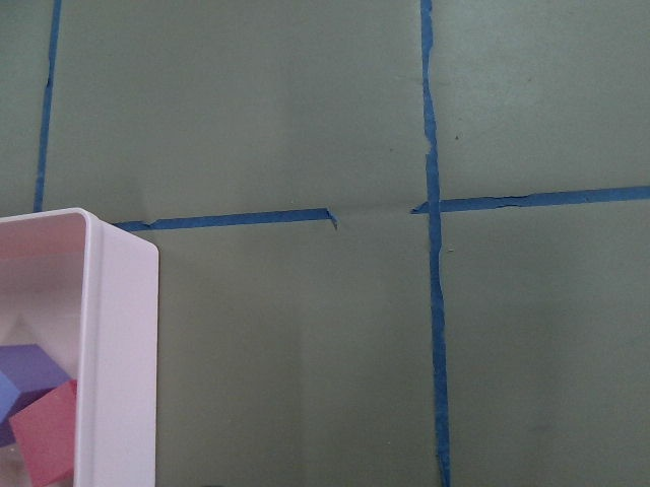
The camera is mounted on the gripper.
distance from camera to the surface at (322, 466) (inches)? 14.7 inches or so.
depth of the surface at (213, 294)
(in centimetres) It's 42.0 centimetres away.
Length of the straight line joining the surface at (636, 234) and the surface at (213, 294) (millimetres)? About 343 millimetres.
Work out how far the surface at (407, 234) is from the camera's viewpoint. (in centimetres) I'd estimate 38.8 centimetres.
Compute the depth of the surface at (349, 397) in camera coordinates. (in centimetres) Approximately 37.8 centimetres.
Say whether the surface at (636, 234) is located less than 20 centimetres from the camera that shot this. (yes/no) No.
